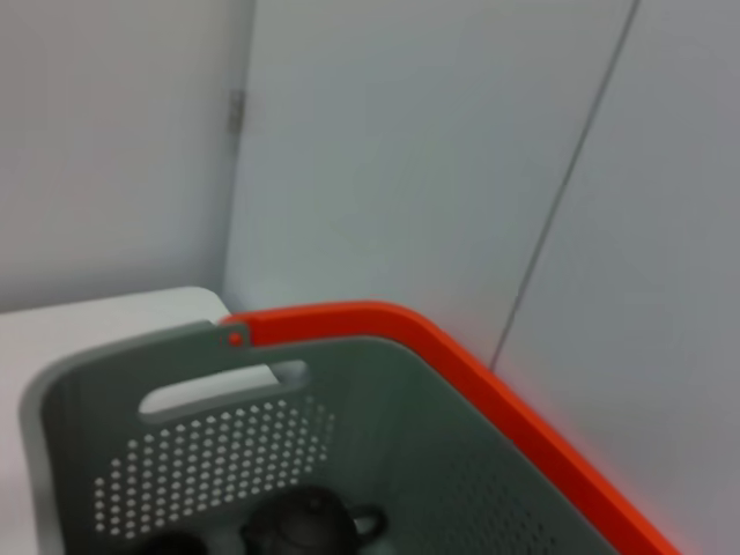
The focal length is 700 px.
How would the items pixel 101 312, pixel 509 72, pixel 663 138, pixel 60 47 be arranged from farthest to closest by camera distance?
pixel 101 312 > pixel 60 47 > pixel 509 72 > pixel 663 138

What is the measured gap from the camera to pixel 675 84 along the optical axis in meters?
0.337

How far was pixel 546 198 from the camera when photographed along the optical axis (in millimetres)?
410

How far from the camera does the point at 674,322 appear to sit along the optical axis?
0.357 m

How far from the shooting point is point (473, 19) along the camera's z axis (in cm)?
43.4

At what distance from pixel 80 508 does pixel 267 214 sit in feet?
1.142

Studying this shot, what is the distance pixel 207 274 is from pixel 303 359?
1.238ft

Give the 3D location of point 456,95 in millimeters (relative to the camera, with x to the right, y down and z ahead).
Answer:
(51, -120, 456)

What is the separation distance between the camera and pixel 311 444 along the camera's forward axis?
510mm

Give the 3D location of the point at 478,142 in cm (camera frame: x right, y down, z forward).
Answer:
(6.4, -8.8, 44.6)

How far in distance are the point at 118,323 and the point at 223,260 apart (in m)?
0.150

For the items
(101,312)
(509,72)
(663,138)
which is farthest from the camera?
(101,312)

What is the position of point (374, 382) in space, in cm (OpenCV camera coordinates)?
(-0.2, 7.2, 49.5)

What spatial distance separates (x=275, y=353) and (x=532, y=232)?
176mm

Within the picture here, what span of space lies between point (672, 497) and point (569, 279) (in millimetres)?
128

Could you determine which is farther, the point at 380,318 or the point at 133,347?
the point at 380,318

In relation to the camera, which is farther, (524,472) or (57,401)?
(524,472)

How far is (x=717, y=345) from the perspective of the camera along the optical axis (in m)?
0.341

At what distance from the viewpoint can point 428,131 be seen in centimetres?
48.2

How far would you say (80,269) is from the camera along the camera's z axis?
721mm

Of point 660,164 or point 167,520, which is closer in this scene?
point 660,164

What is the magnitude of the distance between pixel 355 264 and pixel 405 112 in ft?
0.462

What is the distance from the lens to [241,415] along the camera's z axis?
462 millimetres
